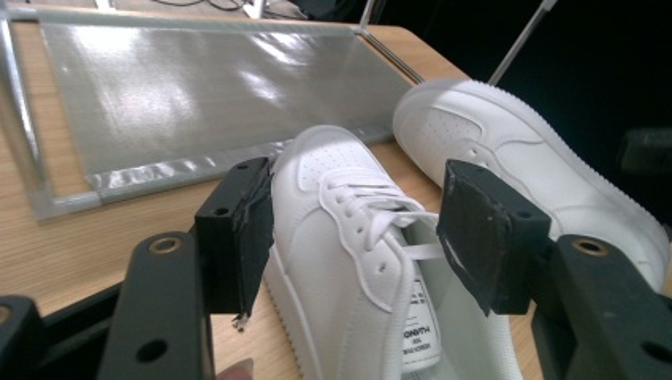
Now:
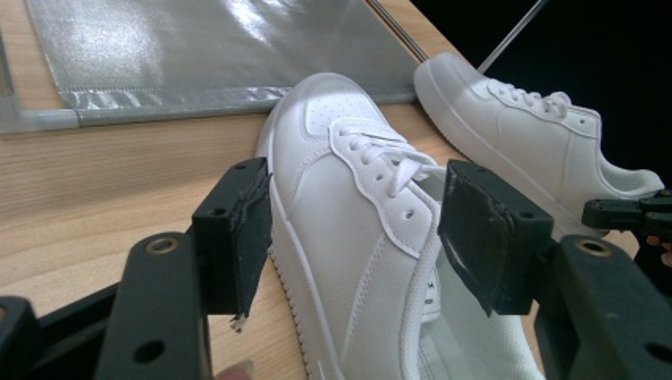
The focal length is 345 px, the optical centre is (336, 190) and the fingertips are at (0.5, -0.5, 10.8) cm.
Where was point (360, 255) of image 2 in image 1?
[343, 310]
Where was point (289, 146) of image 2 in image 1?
[284, 203]
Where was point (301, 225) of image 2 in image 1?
[297, 279]
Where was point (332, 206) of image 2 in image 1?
[320, 260]
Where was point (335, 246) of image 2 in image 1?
[324, 299]
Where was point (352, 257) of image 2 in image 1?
[337, 311]
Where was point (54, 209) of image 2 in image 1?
[80, 284]
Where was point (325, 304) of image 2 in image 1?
[320, 357]
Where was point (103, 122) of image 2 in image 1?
[122, 198]
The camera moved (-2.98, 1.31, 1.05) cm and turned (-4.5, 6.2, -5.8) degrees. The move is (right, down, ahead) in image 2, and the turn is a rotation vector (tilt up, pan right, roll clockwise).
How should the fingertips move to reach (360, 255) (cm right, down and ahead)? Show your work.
In image 1: (343, 310)
Lens distortion: small
Corrected for the turn = (343, 310) rotated by (4.5, -6.2, 5.8) degrees = (295, 279)
Disparity in x = 295 - 360 = -65 px
Pixels from centre = 295 - 336 = -41 px
Depth = (focal length * move right - pixels from centre * move ahead) / disparity = (345 * (-2.98) - (-41) * 1.05) / (-65) = (-1028.1 - (-43.05)) / (-65) = -985.05 / (-65) = 15.2 cm
Right of the camera = (x - centre x) * depth / focal length = (360 - 336) * 15.2 / 345 = 1.1 cm
Down from the camera = (y - centre y) * depth / focal length = (255 - 190) * 15.2 / 345 = 2.9 cm
Offset = (right, down, depth) - fingertips = (1.1, 2.9, 15.2) - (0.5, -0.5, 10.8) = (0.6, 3.4, 4.4) cm
If I closed now, would that point be between the fingertips? no
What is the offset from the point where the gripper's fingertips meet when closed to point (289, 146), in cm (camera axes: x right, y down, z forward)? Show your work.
In image 1: (284, 203)
Lens distortion: small
Corrected for the turn = (284, 203) rotated by (4.5, -6.2, 5.8) degrees = (245, 169)
Disparity in x = 245 - 289 = -44 px
Pixels from centre = 245 - 336 = -91 px
Depth = (focal length * move right - pixels from centre * move ahead) / disparity = (345 * (-2.98) - (-91) * 1.05) / (-44) = (-1028.1 - (-95.55)) / (-44) = -932.55 / (-44) = 21.2 cm
Right of the camera = (x - centre x) * depth / focal length = (289 - 336) * 21.2 / 345 = -2.9 cm
Down from the camera = (y - centre y) * depth / focal length = (146 - 190) * 21.2 / 345 = -2.7 cm
Offset = (right, down, depth) - fingertips = (-2.9, -2.7, 21.2) - (0.5, -0.5, 10.8) = (-3.4, -2.2, 10.4) cm
If I closed now, would that point be between the fingertips? no
